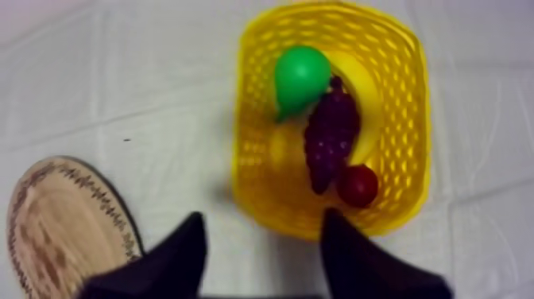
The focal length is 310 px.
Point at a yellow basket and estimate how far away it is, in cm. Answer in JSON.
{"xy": [253, 135], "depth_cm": 30.1}
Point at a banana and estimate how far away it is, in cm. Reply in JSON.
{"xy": [367, 104], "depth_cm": 33.1}
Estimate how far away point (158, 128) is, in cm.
37.5
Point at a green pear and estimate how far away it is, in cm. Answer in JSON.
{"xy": [300, 75], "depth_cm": 30.2}
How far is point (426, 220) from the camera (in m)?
0.344
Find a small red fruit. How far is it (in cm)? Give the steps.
Position in the image: (358, 184)
Edges: (345, 202), (370, 169)
Span in pixels = √((370 − 345)² + (202 − 169)²) = 41 px
Real span ≈ 4.4 cm
Depth = focal length × real span / span in pixels = 310 × 4.4 / 41 = 33.3 cm
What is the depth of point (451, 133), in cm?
34.9
